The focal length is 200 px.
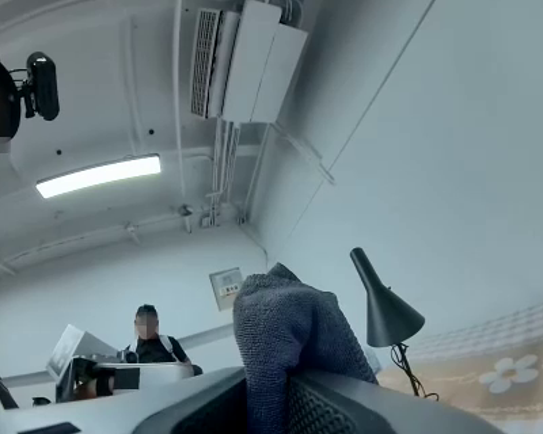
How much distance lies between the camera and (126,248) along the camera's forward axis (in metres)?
2.70

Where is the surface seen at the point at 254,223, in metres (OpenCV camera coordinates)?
(-0.285, 0.098, 3.459)

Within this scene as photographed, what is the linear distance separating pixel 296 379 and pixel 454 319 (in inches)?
51.98

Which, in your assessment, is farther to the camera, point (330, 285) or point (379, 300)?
point (330, 285)

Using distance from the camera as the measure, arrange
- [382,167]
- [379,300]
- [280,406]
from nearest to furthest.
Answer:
[280,406] → [379,300] → [382,167]

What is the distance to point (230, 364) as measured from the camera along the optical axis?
2.20 m

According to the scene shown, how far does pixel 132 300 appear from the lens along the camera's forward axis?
7.514ft

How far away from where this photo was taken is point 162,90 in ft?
6.18

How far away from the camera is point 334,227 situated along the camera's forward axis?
1762 mm

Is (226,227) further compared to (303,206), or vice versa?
(226,227)

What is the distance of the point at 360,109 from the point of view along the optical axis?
1.37 metres

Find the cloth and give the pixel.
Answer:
(284,358)

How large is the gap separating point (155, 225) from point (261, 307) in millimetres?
3325

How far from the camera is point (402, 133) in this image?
1115mm

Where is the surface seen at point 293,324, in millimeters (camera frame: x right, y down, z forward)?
(11, 52, 90)

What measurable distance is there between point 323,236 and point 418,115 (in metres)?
1.24

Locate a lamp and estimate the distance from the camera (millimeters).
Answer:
(387, 308), 390 millimeters

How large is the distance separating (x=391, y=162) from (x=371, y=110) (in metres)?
0.39

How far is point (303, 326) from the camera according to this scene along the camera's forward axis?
9.2cm
